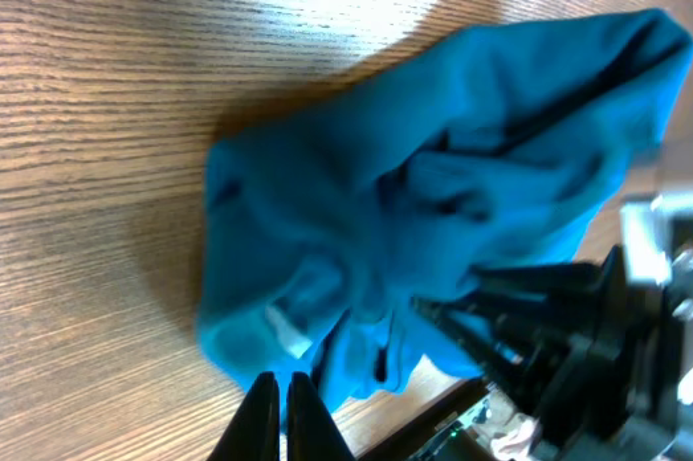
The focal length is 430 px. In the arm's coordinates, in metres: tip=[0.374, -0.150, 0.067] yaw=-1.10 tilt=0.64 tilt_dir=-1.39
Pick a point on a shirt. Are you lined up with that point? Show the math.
Shirt: at (432, 199)
Where the gripper would land if lowered vertically: (147, 223)
Gap right in the image ~ 0.116 m
Gap up in the image ~ -0.014 m (measured in the arm's xy plane; from this camera angle, the point appears above the landing spot)
Image right, in the arm's axes = (cos(yaw), sin(yaw)) = (cos(-1.10), sin(-1.10)) = (0.454, -0.891)
Image up, in the arm's axes = (-sin(yaw), cos(yaw)) = (0.891, 0.454)
Move = gap right * image right + gap up * image up = 0.116 * (0.454, -0.891) + (-0.014) * (0.891, 0.454) = (0.040, -0.110) m
Goal = tip + move = (0.374, -0.150) + (0.040, -0.110) = (0.414, -0.260) m
Distance to move = sqrt(0.040**2 + (-0.110)**2) = 0.117 m
Lined up (within 0.02 m)? 0.117 >= 0.02, so no
